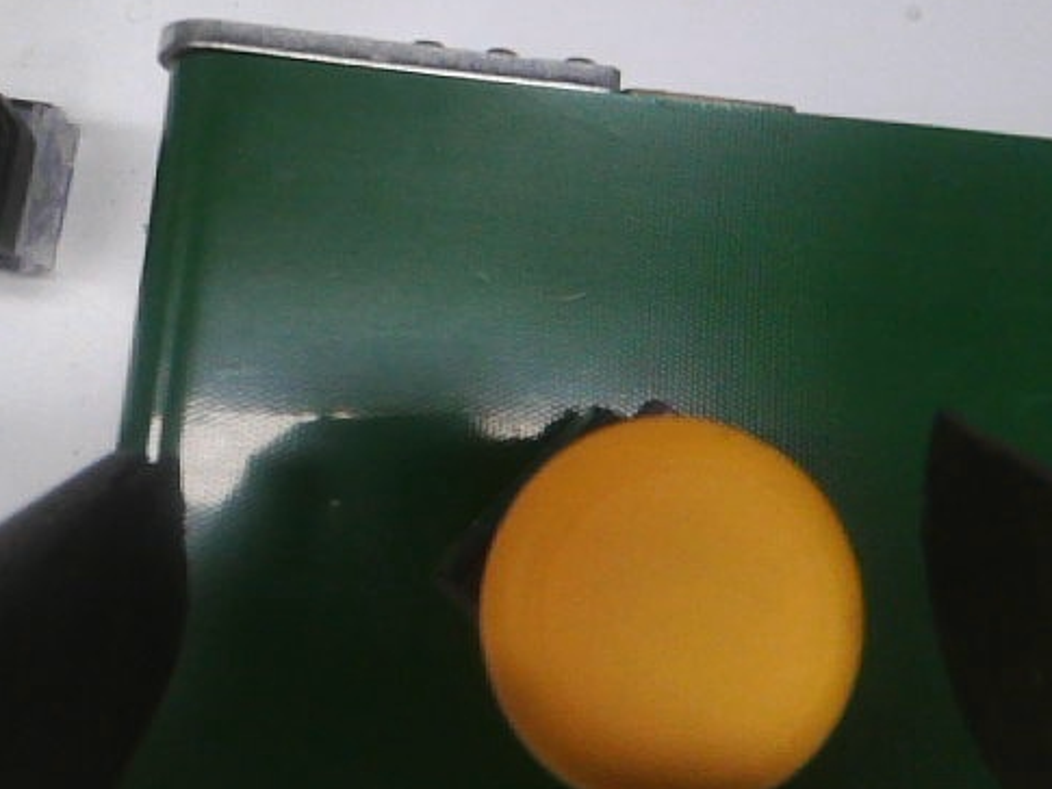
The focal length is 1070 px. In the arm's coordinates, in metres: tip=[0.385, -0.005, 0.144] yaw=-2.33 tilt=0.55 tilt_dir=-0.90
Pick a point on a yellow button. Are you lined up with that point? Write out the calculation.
Yellow button: pixel (673, 603)
Where the gripper would land: (549, 580)
Error right in the image ≈ 0.008 m
Error up in the image ≈ 0.000 m
Image right, in the arm's axes = (cos(yaw), sin(yaw)) = (cos(-2.33), sin(-2.33)) = (-0.688, -0.725)
Image up, in the arm's axes = (-sin(yaw), cos(yaw)) = (0.725, -0.688)
Move = error right · image right + error up · image up = 0.008 · (-0.688, -0.725) + 0.000 · (0.725, -0.688) = (-0.006, -0.006) m
New position = tip + move = (0.385, -0.005) + (-0.006, -0.006) = (0.379, -0.011) m
Length of the move = √((-0.006)² + (-0.006)²) = 0.008 m
Lined up (within 0.02 m)? 0.008 < 0.02, so yes
